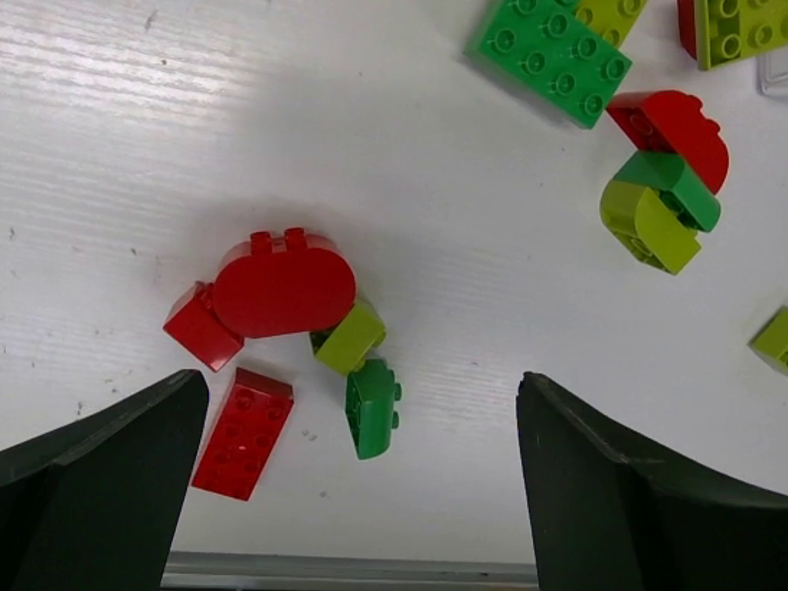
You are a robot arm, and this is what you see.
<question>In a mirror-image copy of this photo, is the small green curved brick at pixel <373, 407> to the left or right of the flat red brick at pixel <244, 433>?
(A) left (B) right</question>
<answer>A</answer>
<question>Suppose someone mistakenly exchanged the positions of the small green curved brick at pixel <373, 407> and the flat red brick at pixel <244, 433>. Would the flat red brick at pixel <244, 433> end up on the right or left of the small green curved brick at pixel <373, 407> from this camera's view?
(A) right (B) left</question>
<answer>A</answer>
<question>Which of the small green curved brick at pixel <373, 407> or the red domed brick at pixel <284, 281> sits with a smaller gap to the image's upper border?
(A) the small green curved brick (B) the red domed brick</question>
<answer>B</answer>
